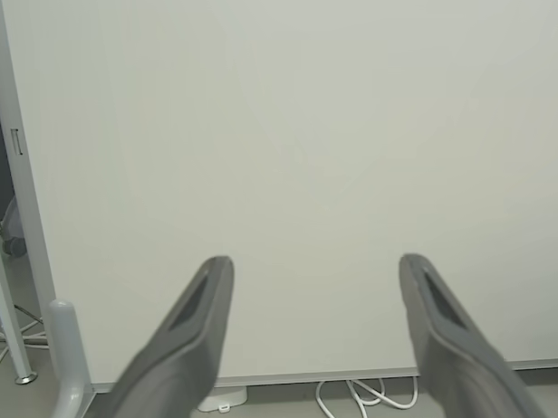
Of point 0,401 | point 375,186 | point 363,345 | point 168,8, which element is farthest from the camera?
point 0,401

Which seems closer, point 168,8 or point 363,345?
point 168,8

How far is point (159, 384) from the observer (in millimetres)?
75

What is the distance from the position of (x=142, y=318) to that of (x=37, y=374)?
0.381m

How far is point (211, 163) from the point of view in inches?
26.48

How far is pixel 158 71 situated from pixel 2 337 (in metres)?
0.831

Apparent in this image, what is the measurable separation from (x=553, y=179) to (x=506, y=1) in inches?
11.19

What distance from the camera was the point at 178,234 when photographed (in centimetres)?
70.8

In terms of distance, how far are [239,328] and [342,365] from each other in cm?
20.1

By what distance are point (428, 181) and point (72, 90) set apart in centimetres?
52.6

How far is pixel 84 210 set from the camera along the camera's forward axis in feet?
2.288

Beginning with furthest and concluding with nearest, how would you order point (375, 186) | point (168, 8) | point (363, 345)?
point (363, 345), point (375, 186), point (168, 8)

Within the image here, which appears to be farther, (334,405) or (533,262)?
(334,405)

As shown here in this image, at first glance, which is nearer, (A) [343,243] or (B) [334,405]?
(A) [343,243]

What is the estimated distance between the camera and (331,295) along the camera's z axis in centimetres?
74.0

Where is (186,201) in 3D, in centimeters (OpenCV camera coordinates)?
(-13.6, -1.1, 69.1)

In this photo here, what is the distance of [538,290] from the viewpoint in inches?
29.09

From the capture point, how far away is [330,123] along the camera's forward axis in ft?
2.140

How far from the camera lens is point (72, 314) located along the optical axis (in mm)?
751

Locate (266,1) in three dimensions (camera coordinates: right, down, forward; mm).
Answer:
(-14, -275, 604)

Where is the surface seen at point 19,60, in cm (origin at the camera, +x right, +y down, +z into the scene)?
(-34.1, -19.7, 63.2)

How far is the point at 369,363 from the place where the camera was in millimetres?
784

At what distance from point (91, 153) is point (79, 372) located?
1.252 feet
